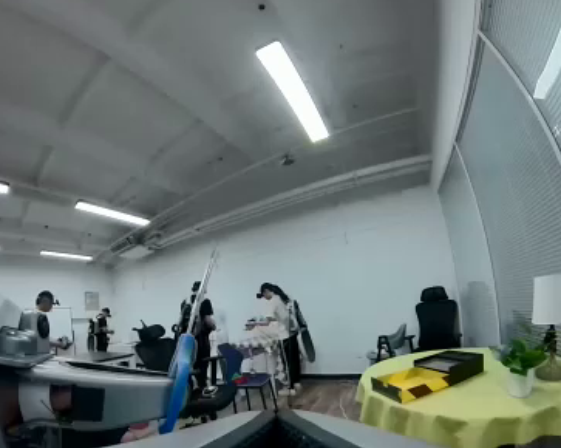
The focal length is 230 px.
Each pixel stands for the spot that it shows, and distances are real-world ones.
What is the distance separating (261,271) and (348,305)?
1.564 metres

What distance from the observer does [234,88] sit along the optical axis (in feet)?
9.481

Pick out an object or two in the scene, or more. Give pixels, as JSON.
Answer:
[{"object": "container", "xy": [430, 376]}]

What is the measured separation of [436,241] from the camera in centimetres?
279.2

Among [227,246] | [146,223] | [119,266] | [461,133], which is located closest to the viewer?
[461,133]

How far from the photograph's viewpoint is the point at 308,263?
356.7cm

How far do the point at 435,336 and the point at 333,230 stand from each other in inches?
80.25

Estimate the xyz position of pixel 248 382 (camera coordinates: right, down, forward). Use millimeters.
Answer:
(-324, 1514, 1884)

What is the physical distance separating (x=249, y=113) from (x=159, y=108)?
1.192m

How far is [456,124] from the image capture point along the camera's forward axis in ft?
5.507

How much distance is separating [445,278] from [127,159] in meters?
5.013

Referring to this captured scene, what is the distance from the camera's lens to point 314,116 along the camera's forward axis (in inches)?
88.45

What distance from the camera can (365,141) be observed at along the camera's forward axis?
11.036ft

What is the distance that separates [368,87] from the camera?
9.399 feet

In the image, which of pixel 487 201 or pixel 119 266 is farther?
pixel 119 266

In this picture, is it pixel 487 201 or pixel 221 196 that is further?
pixel 221 196

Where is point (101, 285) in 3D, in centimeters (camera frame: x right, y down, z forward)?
(-498.4, 140.0, 534.9)

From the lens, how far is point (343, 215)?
355.8cm
